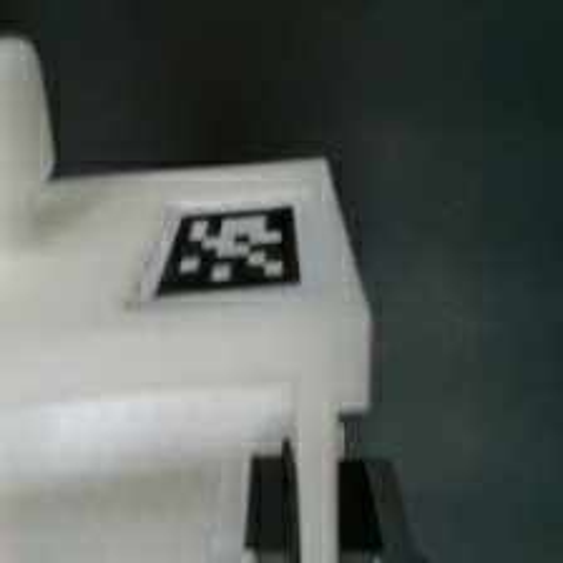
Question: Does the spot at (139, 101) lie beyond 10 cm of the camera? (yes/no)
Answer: yes

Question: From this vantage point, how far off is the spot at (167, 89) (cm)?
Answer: 13.3

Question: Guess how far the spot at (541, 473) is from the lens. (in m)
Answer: 0.162

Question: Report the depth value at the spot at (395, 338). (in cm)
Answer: 15.0

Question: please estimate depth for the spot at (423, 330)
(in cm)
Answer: 14.9

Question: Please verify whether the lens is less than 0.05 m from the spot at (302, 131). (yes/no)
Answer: no

